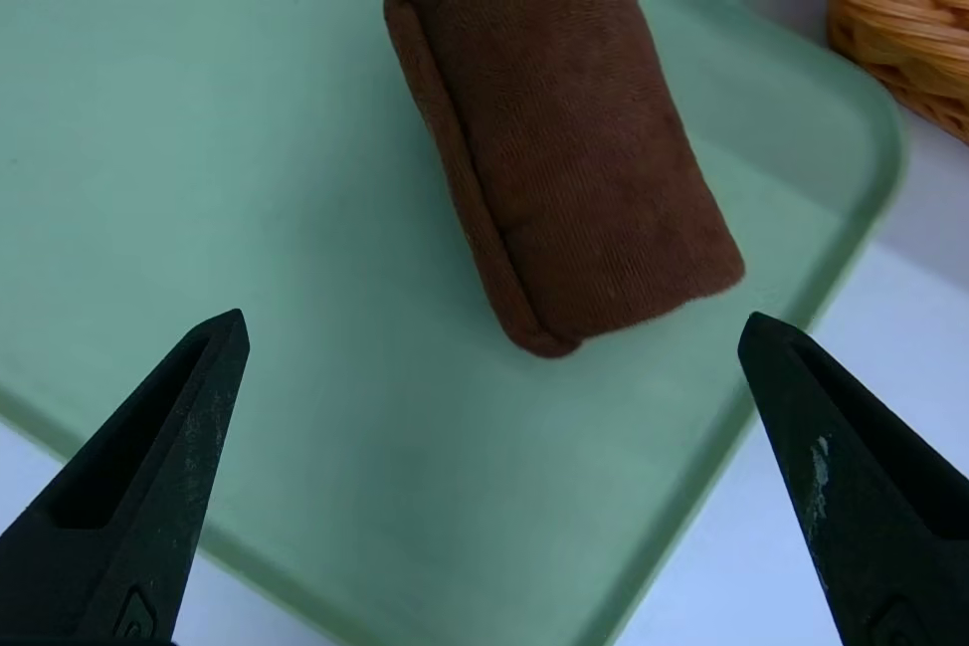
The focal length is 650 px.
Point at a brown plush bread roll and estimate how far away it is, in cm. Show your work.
Position in the image: (565, 169)
Edges: (450, 188), (671, 99)
Span in the image = √((671 − 450)² + (188 − 99)²) = 238 px
Physical span ≈ 6.8 cm
Distance from the camera = focal length × physical span ÷ span in the image = 650 × 6.8 ÷ 238 = 18.6 cm
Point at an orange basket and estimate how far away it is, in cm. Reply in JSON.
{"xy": [968, 80], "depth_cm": 16.4}
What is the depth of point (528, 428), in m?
0.239
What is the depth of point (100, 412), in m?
0.253
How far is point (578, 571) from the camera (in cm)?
23.8
